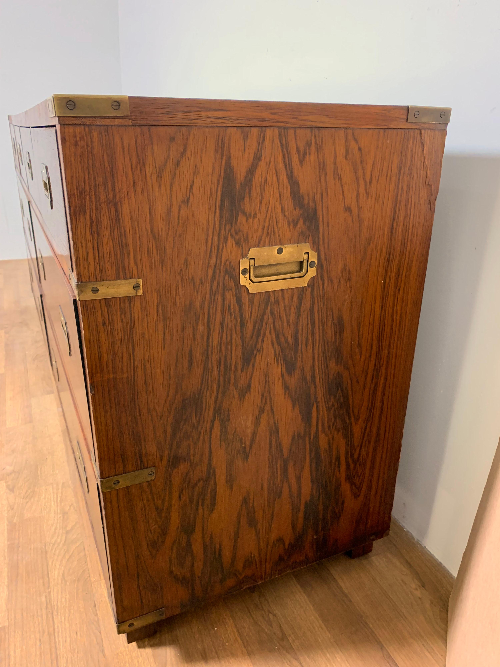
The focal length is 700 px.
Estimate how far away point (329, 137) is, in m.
0.866
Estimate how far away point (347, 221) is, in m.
0.922
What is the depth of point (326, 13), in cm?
122.9
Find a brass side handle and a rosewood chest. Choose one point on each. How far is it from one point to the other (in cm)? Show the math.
Brass side handle: pixel (278, 267), depth ≈ 90.7 cm
Rosewood chest: pixel (229, 327), depth ≈ 90.7 cm
Gap in the image plane ≈ 10.1 cm
Depth gap = 90.7 − 90.7 = 0.0 cm
Total distance = √(gap in the image plane² + depth gap²) = √(10.1² + 0.0²) = 10.1 cm
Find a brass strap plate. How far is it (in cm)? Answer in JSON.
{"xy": [89, 105], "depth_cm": 74.2}
